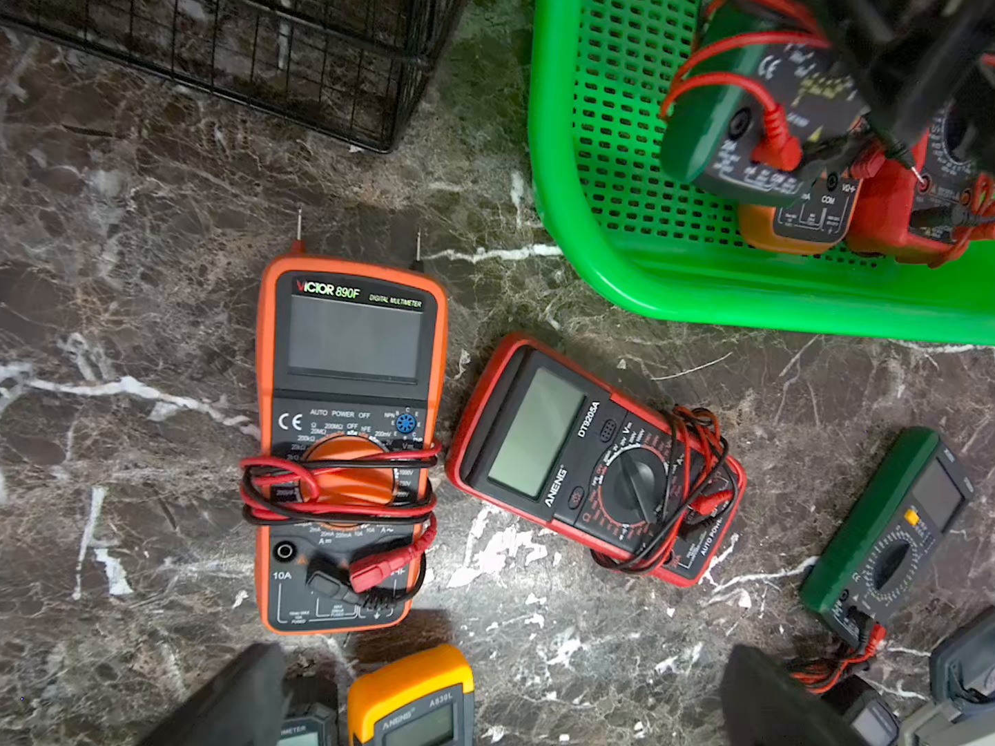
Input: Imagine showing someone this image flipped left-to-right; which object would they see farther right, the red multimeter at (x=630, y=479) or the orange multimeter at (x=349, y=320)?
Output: the orange multimeter
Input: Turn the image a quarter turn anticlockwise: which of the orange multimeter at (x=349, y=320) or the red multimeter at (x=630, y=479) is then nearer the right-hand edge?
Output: the red multimeter
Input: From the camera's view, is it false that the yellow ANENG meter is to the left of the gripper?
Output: no
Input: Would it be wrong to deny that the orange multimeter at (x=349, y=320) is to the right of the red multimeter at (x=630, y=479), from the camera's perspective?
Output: no
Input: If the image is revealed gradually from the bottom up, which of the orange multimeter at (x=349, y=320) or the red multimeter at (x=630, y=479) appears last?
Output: the orange multimeter
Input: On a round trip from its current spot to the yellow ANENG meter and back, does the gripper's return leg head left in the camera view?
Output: no
